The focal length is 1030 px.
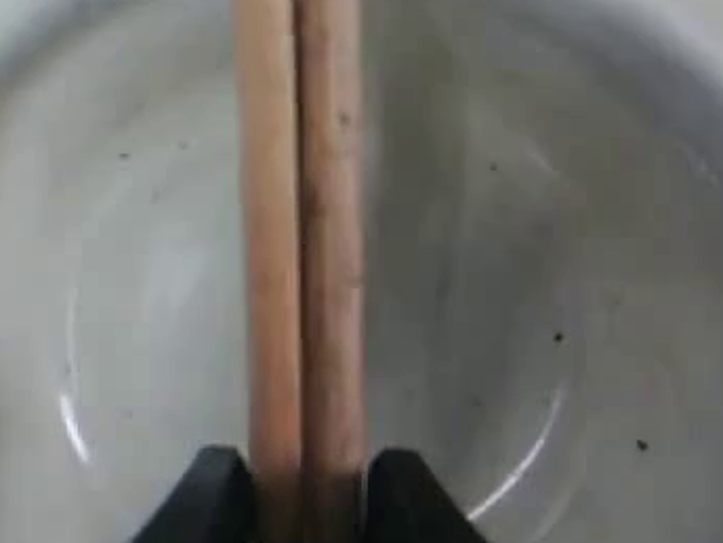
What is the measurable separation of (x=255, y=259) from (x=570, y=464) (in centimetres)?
7.9

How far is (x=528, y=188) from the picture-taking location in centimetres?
15.3

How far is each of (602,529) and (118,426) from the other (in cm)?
7.6

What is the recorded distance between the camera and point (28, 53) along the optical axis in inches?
4.48

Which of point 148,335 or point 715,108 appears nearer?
point 715,108

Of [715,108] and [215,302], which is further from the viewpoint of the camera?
[215,302]

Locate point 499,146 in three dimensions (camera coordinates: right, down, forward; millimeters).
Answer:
(20, -18, 151)

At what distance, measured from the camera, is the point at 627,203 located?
0.141 metres

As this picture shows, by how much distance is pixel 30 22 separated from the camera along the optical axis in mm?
108

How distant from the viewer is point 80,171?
146 millimetres

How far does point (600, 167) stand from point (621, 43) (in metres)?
0.036

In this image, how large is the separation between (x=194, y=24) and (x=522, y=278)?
0.211ft

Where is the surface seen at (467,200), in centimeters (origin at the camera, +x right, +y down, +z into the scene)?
(1.6, -1.0, 15.5)

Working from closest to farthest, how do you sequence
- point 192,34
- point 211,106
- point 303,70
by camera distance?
point 303,70 → point 192,34 → point 211,106

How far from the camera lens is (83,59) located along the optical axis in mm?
122

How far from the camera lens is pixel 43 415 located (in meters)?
0.156

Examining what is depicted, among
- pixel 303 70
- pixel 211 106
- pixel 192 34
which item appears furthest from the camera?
pixel 211 106

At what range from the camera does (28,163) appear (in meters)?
0.136

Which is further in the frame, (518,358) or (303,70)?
(518,358)

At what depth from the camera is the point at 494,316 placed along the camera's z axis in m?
0.160

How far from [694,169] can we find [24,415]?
100 mm

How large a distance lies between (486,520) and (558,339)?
32 millimetres

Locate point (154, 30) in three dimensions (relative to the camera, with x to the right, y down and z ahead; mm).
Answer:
(-25, -29, 121)
